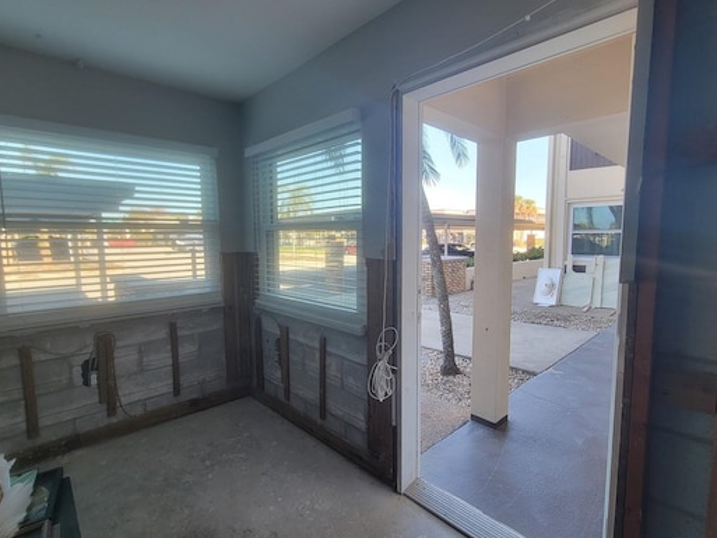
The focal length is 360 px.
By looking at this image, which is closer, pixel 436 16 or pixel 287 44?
pixel 436 16

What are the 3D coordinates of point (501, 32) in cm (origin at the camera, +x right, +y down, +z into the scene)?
(57, -95, 143)

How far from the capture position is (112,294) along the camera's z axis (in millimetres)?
2558

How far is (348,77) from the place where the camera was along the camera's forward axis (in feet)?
6.80

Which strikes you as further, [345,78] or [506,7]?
[345,78]

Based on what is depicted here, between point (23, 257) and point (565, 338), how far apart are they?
5840 millimetres

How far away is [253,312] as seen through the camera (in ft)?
10.3

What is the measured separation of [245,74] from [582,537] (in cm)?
331

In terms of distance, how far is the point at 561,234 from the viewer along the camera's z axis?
27.3 feet

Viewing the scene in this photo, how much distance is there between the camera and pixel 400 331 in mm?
1911

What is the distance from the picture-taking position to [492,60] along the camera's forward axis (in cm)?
148

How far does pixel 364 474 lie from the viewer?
83.5 inches

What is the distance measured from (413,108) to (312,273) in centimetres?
127

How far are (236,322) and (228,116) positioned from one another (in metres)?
1.75

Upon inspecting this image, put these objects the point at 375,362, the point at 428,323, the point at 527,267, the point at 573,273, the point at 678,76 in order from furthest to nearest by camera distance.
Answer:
the point at 527,267, the point at 573,273, the point at 428,323, the point at 375,362, the point at 678,76

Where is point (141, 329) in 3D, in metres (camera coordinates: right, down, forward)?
(-1.62, 0.45, 2.66)

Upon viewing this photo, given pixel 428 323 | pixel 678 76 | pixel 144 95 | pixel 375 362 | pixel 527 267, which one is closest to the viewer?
pixel 678 76

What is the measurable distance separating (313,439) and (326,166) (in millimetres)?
1876

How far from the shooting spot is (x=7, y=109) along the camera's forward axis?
213cm

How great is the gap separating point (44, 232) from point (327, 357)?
6.51ft

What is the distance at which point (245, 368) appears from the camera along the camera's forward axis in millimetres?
3195

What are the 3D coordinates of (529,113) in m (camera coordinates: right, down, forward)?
(1.14, -1.04, 2.39)
